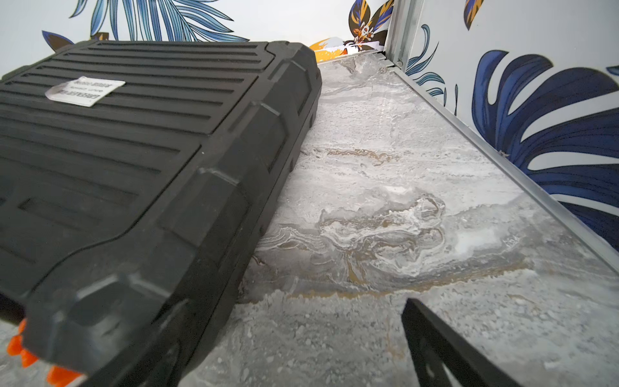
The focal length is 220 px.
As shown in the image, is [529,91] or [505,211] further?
[529,91]

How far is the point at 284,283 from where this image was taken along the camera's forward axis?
15.5cm

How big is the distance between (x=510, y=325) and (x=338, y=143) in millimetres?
188

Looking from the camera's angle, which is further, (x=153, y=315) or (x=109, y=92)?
(x=109, y=92)

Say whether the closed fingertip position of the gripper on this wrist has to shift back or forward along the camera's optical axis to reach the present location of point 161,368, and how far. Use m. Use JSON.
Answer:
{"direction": "back", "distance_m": 0.017}

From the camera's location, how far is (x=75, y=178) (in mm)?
124

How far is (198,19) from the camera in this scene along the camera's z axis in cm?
38.2

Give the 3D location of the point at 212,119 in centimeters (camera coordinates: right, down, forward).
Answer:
(-6.1, -4.5, 15.0)

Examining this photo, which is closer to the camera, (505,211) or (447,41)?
(505,211)

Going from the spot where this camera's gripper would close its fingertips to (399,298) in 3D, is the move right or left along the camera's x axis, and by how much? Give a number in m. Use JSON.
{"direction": "right", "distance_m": 0.064}

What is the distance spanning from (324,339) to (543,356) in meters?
0.119

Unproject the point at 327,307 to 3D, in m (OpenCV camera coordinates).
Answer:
(0.018, 0.073, 0.143)

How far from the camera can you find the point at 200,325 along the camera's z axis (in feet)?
0.338

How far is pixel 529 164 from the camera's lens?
0.750ft

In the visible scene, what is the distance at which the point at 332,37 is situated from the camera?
0.453m

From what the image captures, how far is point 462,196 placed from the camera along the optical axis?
18.9 cm

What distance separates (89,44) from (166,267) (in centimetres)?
39.3

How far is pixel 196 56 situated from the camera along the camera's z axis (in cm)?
23.4

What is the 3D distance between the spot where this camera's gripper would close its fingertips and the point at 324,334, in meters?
0.053

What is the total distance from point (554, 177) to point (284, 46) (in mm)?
293

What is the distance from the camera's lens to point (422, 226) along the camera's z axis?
0.567 ft

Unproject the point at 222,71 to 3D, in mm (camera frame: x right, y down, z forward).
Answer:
(-74, -105, 208)

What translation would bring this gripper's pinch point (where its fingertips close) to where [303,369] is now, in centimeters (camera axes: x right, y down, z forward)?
(0.1, 4.6, 3.0)

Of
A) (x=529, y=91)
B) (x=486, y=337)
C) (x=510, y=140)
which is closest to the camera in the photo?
(x=486, y=337)

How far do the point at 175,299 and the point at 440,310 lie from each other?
0.150 meters

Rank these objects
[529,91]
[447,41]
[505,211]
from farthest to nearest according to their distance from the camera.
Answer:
[447,41] → [529,91] → [505,211]

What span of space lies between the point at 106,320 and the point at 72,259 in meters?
0.032
